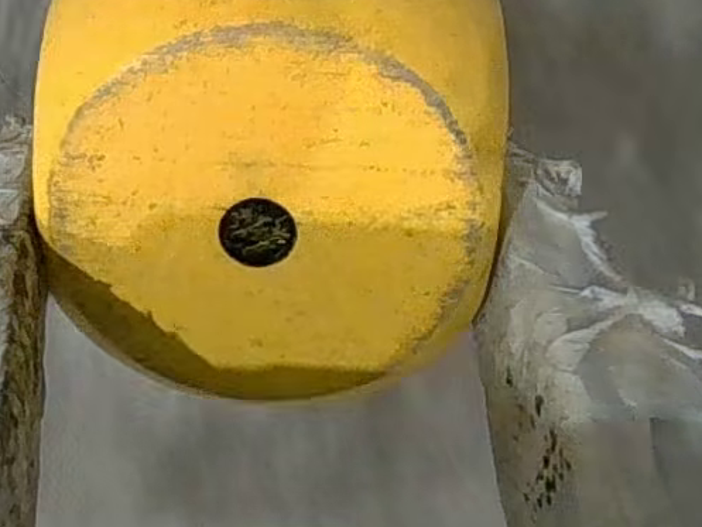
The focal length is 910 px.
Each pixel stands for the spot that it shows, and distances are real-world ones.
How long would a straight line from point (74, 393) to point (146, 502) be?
3.3 centimetres

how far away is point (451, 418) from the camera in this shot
20.2 centimetres

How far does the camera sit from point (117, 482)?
20.9 centimetres

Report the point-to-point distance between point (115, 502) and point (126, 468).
1.1 centimetres

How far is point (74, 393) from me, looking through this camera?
19.8 centimetres

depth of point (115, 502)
21.1 centimetres

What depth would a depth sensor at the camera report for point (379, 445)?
20.5 centimetres

